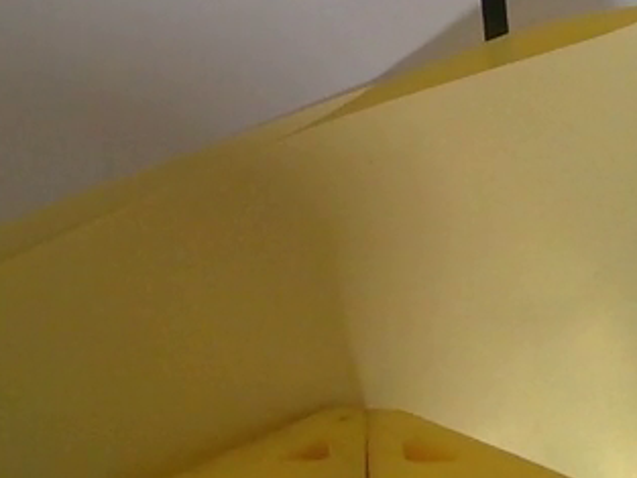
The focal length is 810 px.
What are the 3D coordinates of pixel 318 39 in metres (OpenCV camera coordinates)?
(0.000, -0.021, 0.081)

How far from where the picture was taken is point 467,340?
0.323 ft

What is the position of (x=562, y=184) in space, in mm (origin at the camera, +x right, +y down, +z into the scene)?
(31, -7, 100)

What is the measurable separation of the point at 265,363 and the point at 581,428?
0.05 meters

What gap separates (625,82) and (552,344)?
36mm

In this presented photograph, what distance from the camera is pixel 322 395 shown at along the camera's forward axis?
0.294 ft

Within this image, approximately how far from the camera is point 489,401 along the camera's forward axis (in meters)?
0.10

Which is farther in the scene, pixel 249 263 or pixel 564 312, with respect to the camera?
pixel 564 312

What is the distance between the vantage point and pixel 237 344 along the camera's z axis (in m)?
0.08

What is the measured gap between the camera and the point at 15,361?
2.85 inches

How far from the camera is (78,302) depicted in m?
0.07

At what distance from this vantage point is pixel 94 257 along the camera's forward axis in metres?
0.07

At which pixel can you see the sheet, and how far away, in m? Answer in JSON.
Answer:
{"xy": [308, 275], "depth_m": 0.085}

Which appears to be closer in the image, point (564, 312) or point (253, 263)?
point (253, 263)

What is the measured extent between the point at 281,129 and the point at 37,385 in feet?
0.11

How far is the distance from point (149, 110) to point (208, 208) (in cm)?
1.1

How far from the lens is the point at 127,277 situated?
7.6 centimetres
